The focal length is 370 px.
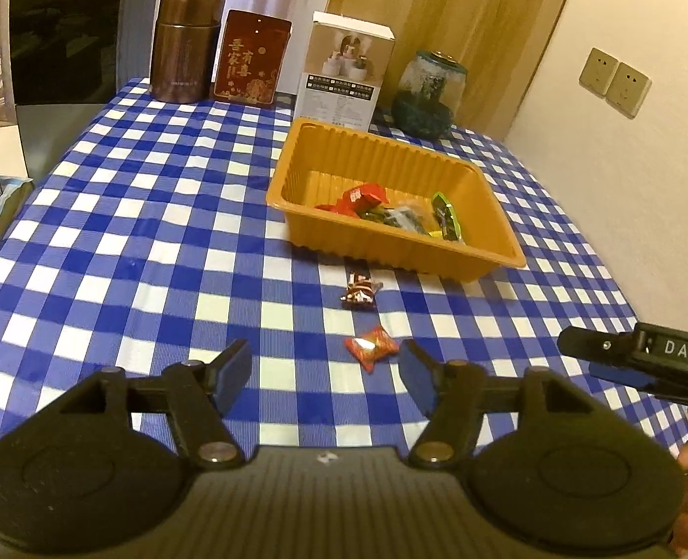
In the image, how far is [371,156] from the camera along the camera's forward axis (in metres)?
0.479

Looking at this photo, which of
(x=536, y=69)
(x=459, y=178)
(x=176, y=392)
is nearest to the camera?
(x=176, y=392)

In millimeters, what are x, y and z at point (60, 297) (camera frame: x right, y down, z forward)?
(-239, 19, 245)

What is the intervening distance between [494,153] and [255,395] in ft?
2.402

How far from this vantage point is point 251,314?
0.305 meters

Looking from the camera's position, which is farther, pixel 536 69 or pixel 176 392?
pixel 536 69

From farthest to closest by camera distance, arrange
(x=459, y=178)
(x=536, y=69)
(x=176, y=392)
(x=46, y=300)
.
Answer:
(x=536, y=69) → (x=459, y=178) → (x=46, y=300) → (x=176, y=392)

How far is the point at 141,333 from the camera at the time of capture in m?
0.255

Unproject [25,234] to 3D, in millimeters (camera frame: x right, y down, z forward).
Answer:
(-320, -40, 267)

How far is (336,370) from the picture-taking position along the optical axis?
11.51 inches

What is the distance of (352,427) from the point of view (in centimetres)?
26.1

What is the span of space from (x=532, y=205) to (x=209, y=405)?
69.2 cm

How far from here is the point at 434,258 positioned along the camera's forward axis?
0.373 m

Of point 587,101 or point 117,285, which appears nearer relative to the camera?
point 117,285

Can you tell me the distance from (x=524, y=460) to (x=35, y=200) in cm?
46.1

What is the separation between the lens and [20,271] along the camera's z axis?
241mm

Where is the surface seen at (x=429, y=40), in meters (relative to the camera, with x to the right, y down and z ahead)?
(0.180, -0.478, 0.620)

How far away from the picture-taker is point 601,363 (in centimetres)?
17.5

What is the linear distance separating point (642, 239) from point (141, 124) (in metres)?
0.828

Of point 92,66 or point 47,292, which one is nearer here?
point 47,292

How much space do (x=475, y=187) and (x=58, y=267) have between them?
50.2cm

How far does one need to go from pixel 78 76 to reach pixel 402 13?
0.718 m

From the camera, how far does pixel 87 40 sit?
522 mm
